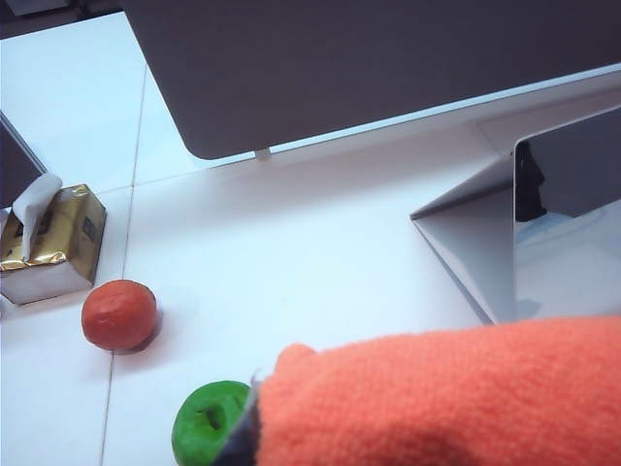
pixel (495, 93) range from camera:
70.2 centimeters
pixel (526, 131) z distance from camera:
63.3 centimeters
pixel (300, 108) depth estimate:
61.7 centimeters
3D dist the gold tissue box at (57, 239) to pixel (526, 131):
63.6 centimeters
